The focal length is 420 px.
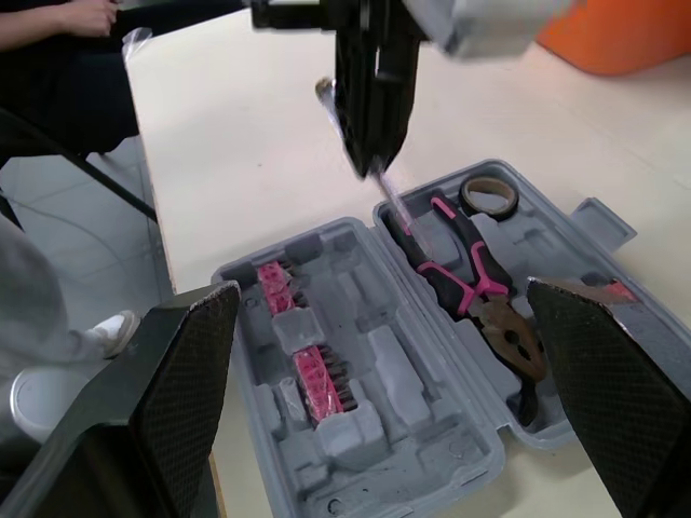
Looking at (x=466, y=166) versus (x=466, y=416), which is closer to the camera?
(x=466, y=416)

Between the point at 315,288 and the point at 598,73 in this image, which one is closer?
the point at 315,288

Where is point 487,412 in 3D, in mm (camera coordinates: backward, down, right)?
(-229, 83, 76)

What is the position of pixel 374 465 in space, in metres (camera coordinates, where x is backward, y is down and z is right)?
(-0.223, 0.109, 0.014)

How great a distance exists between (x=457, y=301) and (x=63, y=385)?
1.129 feet

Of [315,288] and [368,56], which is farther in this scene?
[315,288]

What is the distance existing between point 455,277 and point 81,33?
1.017 metres

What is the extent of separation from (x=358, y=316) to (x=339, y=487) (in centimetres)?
10.6

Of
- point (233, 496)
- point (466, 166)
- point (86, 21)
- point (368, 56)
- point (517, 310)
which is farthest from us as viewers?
point (86, 21)

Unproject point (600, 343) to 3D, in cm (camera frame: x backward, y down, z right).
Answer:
(-7.3, 1.5, 4.4)

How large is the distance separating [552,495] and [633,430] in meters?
0.180

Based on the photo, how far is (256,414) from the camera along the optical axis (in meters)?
0.242

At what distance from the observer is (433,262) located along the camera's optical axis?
293mm

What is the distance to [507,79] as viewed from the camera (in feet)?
1.459

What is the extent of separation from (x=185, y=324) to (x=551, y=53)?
20.62 inches

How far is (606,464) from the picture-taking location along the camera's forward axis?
0.073 metres

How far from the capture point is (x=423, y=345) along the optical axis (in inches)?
10.27

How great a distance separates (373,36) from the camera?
18.5 centimetres

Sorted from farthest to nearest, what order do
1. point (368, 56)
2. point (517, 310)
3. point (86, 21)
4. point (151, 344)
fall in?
point (86, 21)
point (517, 310)
point (368, 56)
point (151, 344)

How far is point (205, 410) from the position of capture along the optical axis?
2.97 inches

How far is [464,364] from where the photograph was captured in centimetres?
24.7

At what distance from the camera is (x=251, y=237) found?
35.5cm

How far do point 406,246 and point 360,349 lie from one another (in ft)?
0.279
